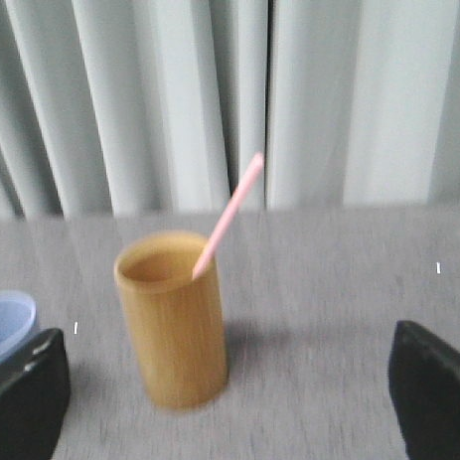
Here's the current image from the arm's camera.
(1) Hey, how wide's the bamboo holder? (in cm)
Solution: The bamboo holder: about 7.7 cm.
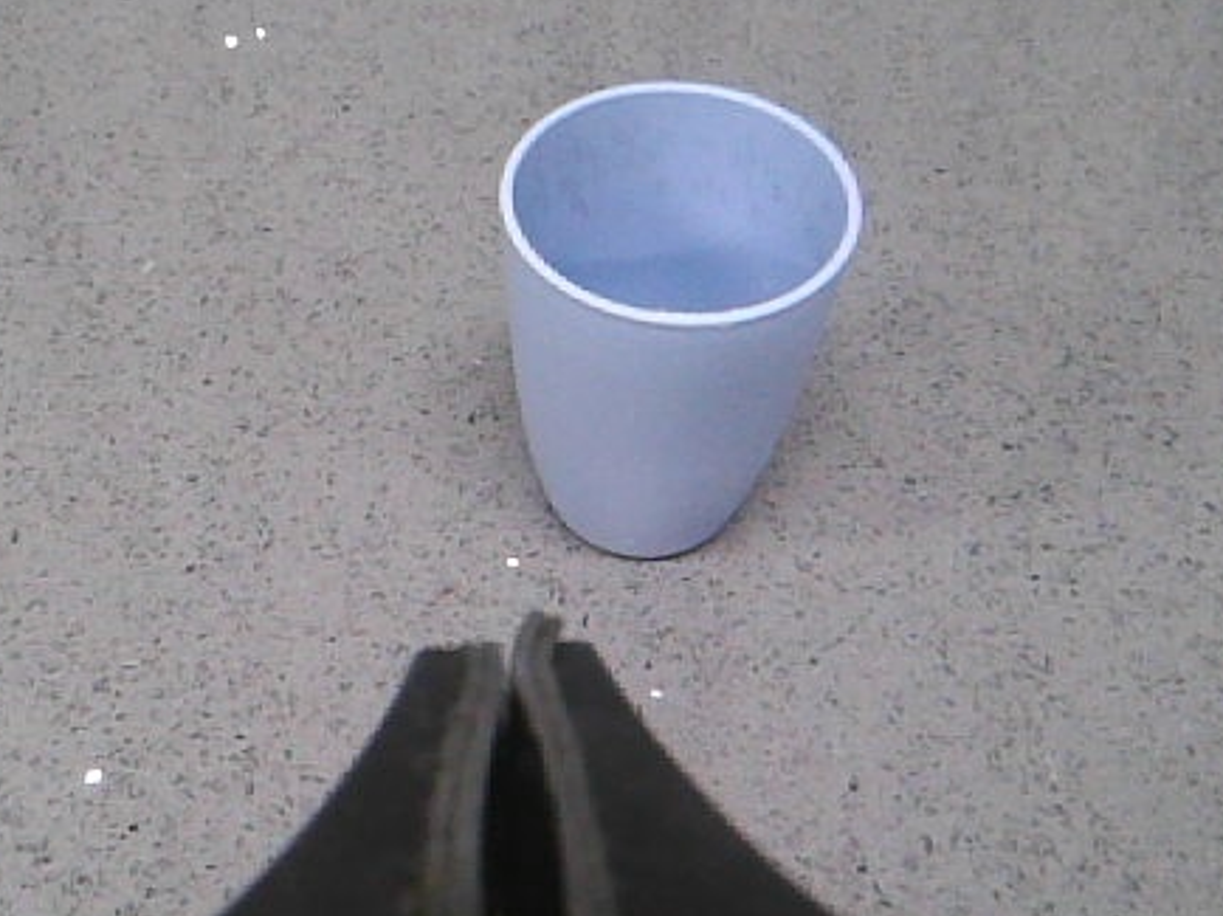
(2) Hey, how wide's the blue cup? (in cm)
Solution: The blue cup: about 7.0 cm.
